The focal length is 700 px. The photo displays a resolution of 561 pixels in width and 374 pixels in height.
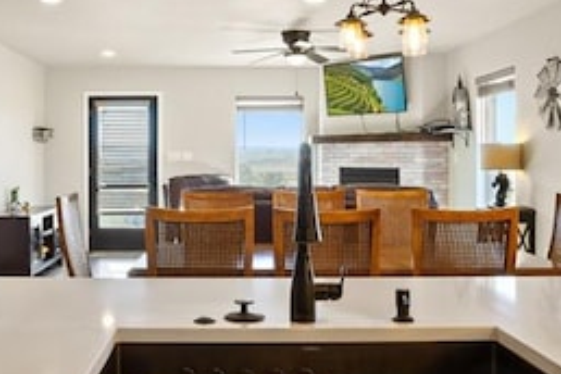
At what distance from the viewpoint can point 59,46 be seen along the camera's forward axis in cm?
699

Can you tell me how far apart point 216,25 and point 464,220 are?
3809 millimetres

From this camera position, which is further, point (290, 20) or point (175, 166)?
point (175, 166)

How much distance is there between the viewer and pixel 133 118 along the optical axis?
28.4ft

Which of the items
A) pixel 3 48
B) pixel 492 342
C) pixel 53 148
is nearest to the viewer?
pixel 492 342

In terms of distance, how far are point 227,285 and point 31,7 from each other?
4.13 meters

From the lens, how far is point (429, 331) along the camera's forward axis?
144cm

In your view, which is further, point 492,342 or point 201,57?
point 201,57

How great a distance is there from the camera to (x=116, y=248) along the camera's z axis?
8730 millimetres

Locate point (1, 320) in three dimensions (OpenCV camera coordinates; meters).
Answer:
(-0.57, 0.27, 1.39)

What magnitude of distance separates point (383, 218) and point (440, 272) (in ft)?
2.99

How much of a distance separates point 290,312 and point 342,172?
261 inches

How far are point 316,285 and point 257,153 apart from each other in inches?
286

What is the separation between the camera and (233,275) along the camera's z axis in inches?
103

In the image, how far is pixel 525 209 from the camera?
19.6 feet

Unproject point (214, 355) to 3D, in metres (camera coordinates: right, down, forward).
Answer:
(-0.14, 0.34, 1.42)

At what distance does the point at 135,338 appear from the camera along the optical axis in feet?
4.57

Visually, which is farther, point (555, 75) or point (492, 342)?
point (555, 75)

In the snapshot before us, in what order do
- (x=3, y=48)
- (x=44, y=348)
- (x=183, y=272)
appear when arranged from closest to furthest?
(x=44, y=348) < (x=183, y=272) < (x=3, y=48)

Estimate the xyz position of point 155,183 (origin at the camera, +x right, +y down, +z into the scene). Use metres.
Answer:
(-1.59, -0.04, 8.64)

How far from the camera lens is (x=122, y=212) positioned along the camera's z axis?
342 inches

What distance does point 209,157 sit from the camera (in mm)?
8676

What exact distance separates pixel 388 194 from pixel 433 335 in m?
2.29
